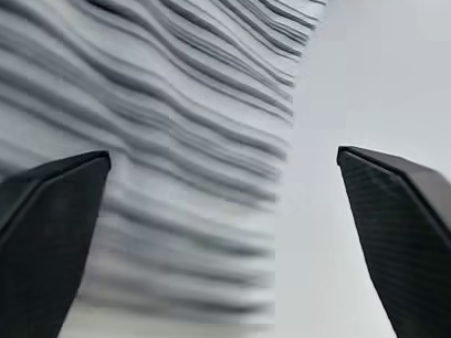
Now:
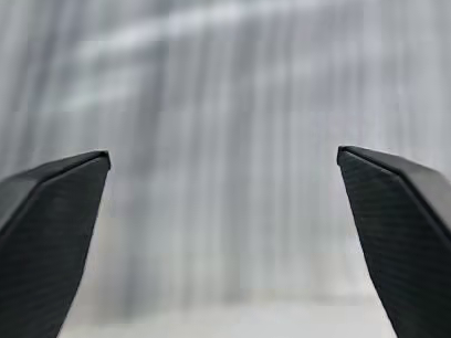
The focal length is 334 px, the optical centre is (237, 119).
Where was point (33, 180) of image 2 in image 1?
on the gripper
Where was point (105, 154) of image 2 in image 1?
on the gripper
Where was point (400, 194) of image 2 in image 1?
on the gripper
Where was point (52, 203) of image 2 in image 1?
on the gripper
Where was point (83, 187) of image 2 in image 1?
on the gripper
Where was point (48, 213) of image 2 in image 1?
on the gripper
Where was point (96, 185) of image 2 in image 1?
on the gripper
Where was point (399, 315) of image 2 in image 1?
on the gripper
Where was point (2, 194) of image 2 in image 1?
on the gripper
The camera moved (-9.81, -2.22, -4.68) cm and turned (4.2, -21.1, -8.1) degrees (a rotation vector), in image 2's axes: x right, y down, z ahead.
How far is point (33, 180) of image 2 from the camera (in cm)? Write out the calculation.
Match in image 1: it moves with the camera, so can't triangulate
Estimated depth: about 7.1 cm
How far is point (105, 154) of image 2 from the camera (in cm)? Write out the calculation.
Match in image 1: it moves with the camera, so can't triangulate
Estimated depth: about 10.6 cm
